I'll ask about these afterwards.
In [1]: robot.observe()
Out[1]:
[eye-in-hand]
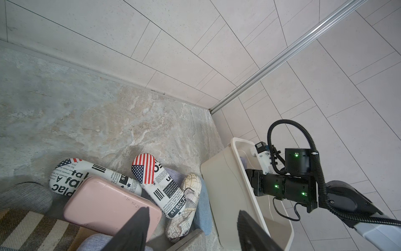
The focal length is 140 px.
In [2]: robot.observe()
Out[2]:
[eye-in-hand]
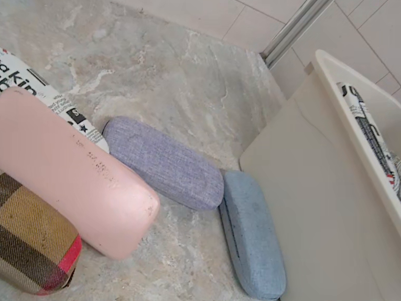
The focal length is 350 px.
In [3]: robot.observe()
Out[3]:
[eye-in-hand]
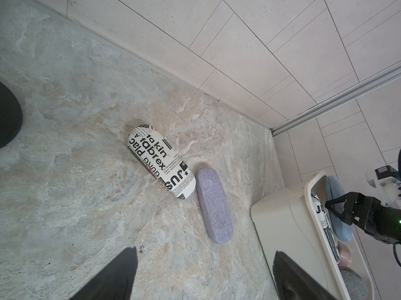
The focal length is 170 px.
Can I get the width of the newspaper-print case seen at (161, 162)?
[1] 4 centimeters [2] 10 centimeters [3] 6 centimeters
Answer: 3
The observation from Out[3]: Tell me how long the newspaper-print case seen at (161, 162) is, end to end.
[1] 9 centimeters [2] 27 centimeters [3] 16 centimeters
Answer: 3
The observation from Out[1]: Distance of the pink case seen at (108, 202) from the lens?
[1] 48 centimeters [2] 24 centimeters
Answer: 2
